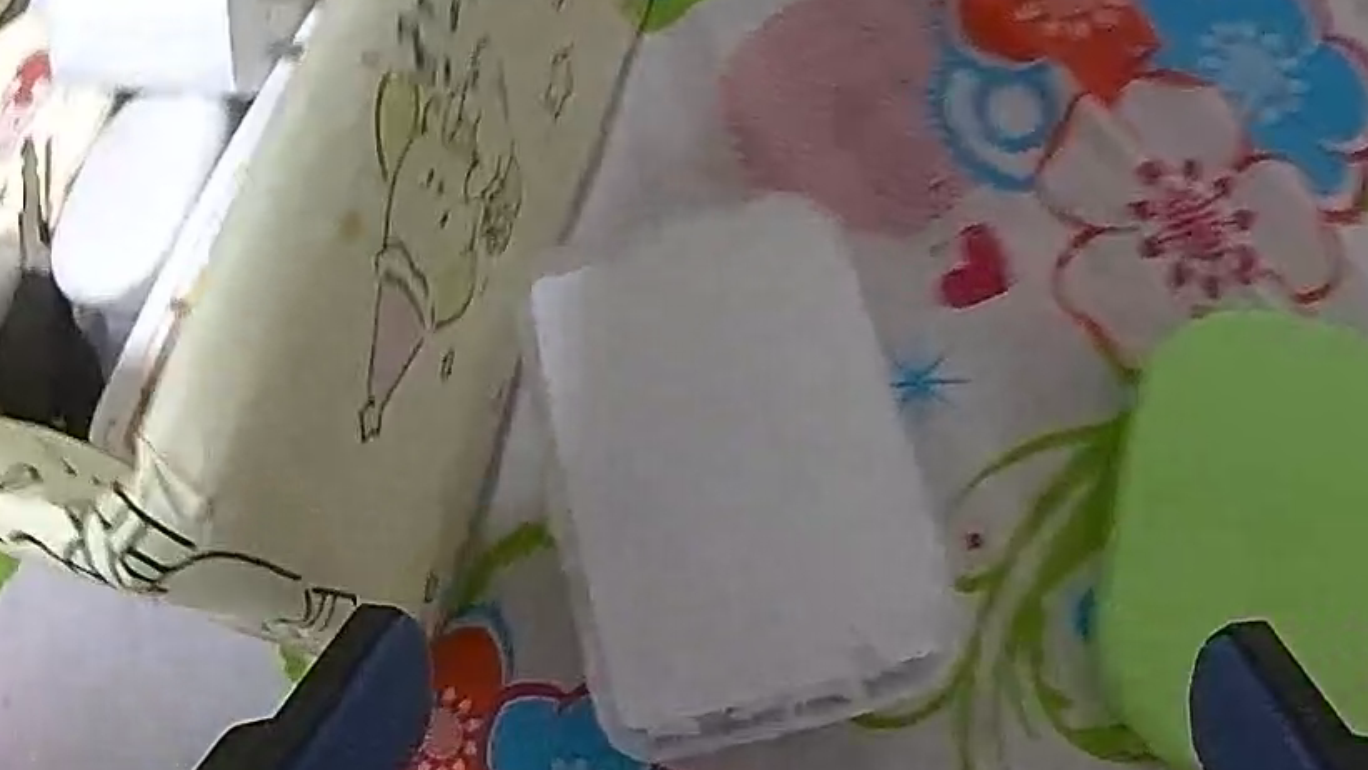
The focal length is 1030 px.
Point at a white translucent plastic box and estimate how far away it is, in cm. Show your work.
Location: (738, 490)
Edge pixels: (669, 218), (798, 731)
Span in pixels = sqrt((798 - 669)^2 + (731 - 218)^2) = 529 px
Physical span ≈ 8.5 cm
Depth = focal length * physical span / span in pixels = 1030 * 8.5 / 529 = 16.6 cm
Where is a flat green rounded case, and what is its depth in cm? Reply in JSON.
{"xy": [1280, 524], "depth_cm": 17.6}
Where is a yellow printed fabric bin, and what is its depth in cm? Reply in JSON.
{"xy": [130, 107], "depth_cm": 18.5}
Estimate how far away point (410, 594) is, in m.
0.145
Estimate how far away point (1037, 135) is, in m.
0.213
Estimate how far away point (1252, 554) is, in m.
0.174
